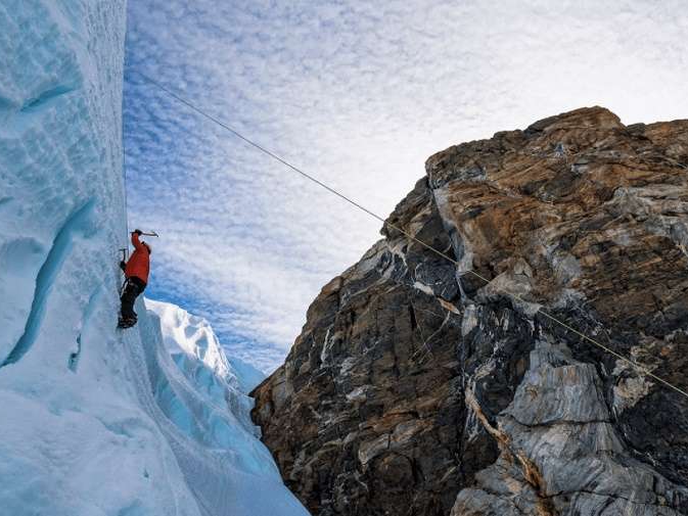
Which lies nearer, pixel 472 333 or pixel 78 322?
pixel 78 322

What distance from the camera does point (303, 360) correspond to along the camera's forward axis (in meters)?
20.1

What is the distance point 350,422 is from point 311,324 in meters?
5.34

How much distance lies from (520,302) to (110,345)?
36.6 ft

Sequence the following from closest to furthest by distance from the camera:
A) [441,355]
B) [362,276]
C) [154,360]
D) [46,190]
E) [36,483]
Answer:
[36,483], [46,190], [154,360], [441,355], [362,276]

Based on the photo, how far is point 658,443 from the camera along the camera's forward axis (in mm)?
11584

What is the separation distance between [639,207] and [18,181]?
15.0m

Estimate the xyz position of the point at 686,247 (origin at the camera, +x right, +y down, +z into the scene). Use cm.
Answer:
(904, -27, 1317)

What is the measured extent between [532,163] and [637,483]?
10630mm

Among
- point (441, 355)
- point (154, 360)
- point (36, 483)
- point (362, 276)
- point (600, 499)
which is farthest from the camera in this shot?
point (362, 276)

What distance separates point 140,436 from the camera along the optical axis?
22.5 ft

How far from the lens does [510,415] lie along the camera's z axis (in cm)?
1359

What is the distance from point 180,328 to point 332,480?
15.4m

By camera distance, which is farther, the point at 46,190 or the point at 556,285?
the point at 556,285

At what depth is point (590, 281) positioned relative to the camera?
13.8 metres

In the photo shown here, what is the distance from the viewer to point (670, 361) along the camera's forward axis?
12.2 meters

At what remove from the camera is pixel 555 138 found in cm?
1806

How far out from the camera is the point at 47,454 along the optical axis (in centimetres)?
491

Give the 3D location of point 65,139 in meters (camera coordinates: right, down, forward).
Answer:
(-4.13, -1.76, 7.22)

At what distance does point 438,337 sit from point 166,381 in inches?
352

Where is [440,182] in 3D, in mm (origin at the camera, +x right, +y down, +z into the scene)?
(3767, -2965, 19376)

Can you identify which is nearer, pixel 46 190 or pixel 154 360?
pixel 46 190

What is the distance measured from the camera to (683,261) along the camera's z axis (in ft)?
42.9
